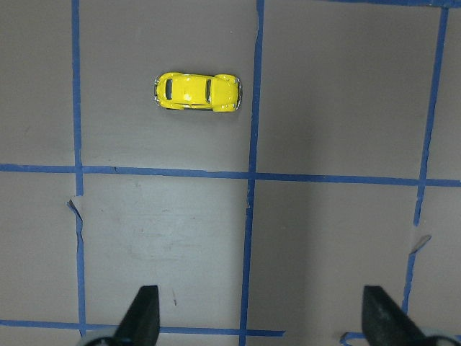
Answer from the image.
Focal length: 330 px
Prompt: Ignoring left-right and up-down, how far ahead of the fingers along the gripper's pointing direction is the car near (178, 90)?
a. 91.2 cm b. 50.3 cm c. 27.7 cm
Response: c

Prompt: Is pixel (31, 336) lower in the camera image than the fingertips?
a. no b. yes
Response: b

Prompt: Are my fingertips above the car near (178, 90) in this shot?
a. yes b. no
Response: b

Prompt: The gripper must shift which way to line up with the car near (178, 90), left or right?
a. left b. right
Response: a

